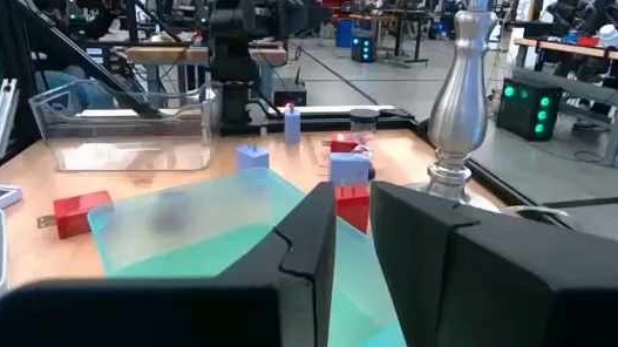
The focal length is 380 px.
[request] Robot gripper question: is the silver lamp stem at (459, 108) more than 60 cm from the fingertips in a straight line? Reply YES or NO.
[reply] NO
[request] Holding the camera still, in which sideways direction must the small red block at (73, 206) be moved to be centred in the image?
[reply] Right
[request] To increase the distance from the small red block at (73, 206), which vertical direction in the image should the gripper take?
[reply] Up
